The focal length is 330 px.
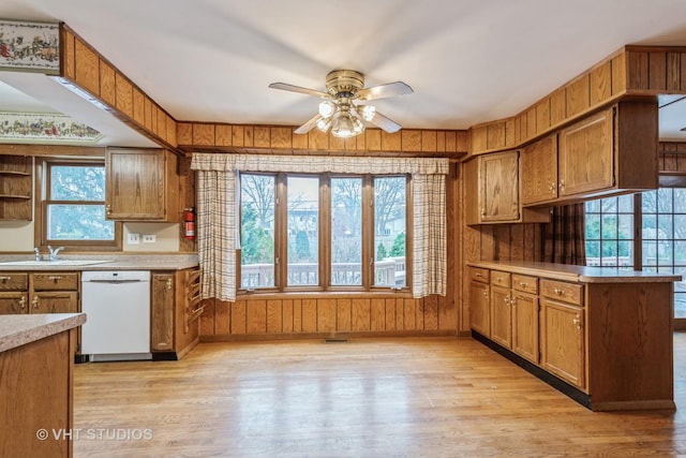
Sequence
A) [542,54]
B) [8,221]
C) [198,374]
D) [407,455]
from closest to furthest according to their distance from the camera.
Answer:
[407,455]
[542,54]
[198,374]
[8,221]

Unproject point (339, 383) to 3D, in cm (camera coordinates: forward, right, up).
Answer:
(260, -3, -123)

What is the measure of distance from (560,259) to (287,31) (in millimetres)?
3533

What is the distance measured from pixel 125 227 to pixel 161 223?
0.39 metres

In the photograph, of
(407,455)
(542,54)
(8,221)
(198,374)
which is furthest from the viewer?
(8,221)

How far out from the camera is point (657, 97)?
7.01 feet

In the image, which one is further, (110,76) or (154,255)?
(154,255)

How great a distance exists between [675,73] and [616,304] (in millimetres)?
1522

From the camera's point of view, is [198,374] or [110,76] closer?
[110,76]

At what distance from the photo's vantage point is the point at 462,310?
3844mm

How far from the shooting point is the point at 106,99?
222 cm

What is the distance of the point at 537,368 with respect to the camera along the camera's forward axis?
2.74m

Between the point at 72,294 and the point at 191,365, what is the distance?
1266mm

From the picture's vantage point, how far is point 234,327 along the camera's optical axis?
3684 mm

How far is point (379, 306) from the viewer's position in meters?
3.81

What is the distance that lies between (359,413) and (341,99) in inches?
84.8

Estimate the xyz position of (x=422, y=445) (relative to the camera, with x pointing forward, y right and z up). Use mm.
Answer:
(1863, 454, -1231)

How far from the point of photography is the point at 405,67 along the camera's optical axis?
229cm

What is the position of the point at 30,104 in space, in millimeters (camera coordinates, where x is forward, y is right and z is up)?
(3150, -3003, 1195)

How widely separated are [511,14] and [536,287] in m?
2.03

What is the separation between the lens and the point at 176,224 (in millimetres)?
3660

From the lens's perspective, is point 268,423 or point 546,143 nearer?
point 268,423

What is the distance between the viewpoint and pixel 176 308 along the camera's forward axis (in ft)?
10.2
